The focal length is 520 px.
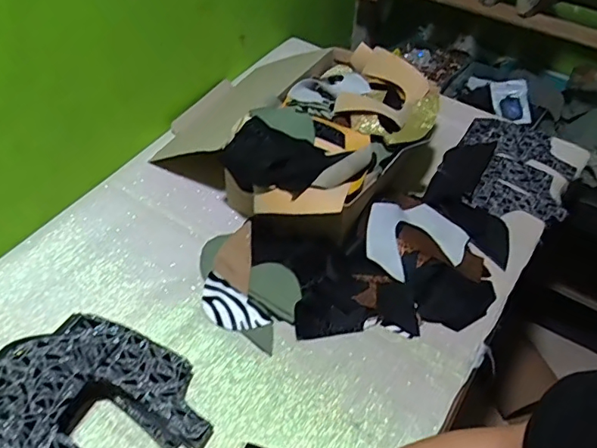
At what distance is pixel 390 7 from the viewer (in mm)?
1220

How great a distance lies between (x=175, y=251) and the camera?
72.9 centimetres

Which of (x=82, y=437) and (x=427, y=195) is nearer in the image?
(x=82, y=437)

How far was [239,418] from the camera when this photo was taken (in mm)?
584

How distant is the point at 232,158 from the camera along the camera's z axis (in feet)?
2.215

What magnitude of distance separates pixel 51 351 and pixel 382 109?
52.2 centimetres

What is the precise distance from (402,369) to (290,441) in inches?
6.33

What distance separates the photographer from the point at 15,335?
2.109ft

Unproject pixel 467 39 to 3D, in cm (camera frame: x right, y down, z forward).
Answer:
(39.8, -43.5, 123.3)

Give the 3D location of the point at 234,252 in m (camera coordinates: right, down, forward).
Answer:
(-0.087, 0.039, 0.716)

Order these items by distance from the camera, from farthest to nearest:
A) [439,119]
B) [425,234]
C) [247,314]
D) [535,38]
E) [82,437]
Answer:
[535,38] > [439,119] > [425,234] > [247,314] > [82,437]

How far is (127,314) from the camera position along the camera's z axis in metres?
0.674

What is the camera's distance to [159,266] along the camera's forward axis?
71.9 cm

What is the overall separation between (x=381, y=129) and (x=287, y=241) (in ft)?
0.681

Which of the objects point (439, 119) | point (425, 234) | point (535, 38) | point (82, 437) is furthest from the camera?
point (535, 38)

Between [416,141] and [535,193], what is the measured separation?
25.0 centimetres

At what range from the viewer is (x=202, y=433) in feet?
1.804

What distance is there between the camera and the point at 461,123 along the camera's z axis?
0.865 m

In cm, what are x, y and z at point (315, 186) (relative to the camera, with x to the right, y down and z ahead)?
(2.2, -4.7, 65.7)

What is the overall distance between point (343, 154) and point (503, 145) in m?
0.322

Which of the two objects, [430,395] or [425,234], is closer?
[430,395]

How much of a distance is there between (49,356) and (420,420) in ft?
1.328

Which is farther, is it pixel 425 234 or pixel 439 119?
pixel 439 119
